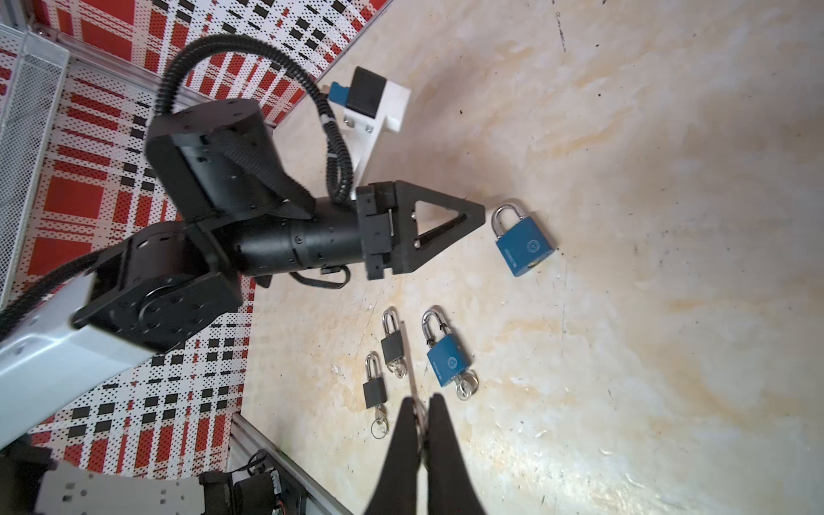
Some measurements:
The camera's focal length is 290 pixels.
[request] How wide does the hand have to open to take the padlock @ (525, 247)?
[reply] 3.6 cm
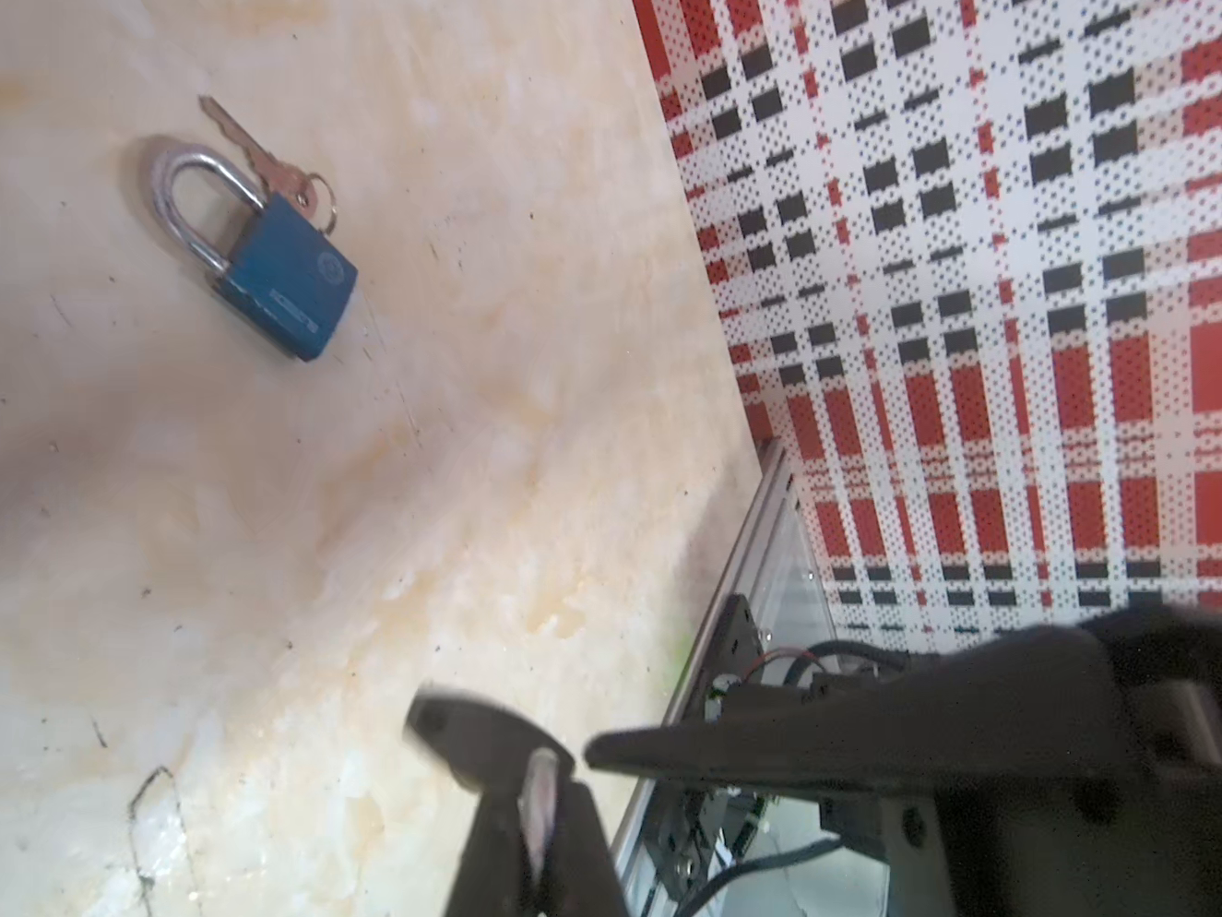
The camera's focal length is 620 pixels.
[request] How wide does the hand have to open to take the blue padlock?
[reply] 3.4 cm
